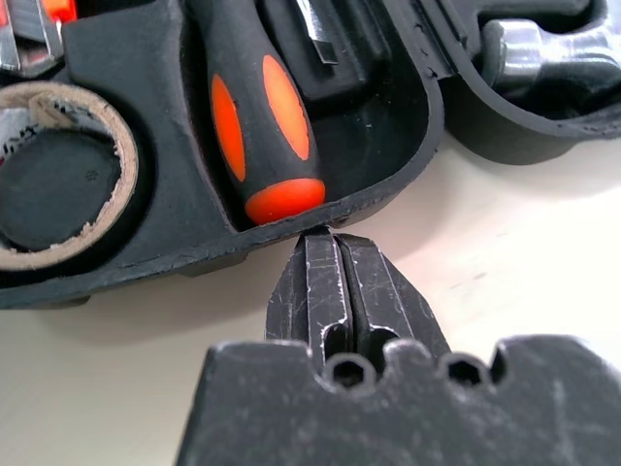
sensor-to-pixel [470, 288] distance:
0.121 metres
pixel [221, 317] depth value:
0.118 metres
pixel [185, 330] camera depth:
0.117 metres
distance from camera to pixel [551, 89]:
0.124 metres
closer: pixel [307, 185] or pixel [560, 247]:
pixel [307, 185]
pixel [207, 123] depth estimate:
0.117 metres
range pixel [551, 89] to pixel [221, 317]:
0.128 metres
